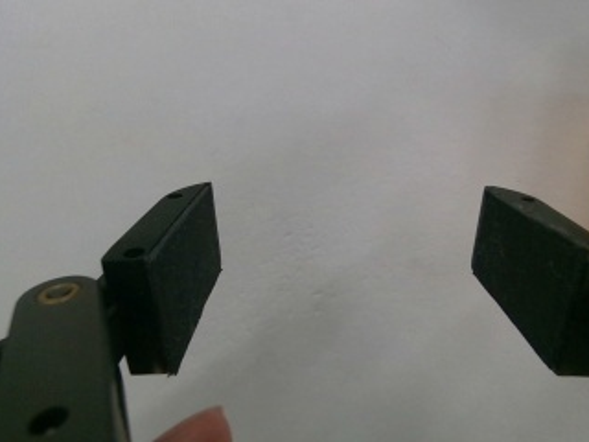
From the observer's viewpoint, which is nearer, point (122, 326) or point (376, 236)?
point (122, 326)

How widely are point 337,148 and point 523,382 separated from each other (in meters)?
0.114

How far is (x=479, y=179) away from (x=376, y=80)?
0.072 meters

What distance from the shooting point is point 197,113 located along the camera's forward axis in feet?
0.636

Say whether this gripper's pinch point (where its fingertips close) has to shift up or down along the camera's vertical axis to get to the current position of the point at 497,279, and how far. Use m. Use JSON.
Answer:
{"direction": "down", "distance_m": 0.019}

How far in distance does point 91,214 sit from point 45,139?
0.054 m

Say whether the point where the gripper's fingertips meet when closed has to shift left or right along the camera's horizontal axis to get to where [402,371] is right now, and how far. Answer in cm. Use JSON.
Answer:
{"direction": "right", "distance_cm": 2.3}

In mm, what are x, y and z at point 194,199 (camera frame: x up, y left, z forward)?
(5, 23, 96)

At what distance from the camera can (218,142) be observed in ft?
0.603

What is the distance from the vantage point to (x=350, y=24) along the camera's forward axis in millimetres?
218

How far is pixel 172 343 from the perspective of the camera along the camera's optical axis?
3.19 inches

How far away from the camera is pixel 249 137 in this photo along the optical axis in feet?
0.604

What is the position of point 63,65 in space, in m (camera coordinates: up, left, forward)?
(0.083, 0.122, 0.219)

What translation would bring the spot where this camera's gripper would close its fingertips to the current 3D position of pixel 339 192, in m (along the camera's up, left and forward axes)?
(0.007, -0.007, 0.058)

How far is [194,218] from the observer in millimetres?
94

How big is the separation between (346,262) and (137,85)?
14.2 cm

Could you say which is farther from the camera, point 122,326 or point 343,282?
point 343,282

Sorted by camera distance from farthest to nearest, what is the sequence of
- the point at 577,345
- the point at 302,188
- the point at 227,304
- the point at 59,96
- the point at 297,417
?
the point at 59,96 > the point at 302,188 > the point at 227,304 > the point at 297,417 > the point at 577,345

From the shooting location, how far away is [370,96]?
0.191 metres

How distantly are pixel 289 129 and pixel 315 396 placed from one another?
11.4 centimetres

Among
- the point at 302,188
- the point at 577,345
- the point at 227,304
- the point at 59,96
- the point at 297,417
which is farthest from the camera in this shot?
the point at 59,96

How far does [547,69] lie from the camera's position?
19.0cm

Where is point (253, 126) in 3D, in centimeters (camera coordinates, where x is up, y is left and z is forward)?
(4.4, 1.9, 18.7)

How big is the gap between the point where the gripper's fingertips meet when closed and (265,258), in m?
0.054

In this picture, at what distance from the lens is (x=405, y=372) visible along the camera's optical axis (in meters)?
0.128

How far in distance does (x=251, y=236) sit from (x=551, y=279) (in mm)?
106

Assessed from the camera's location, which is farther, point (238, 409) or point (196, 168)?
point (196, 168)
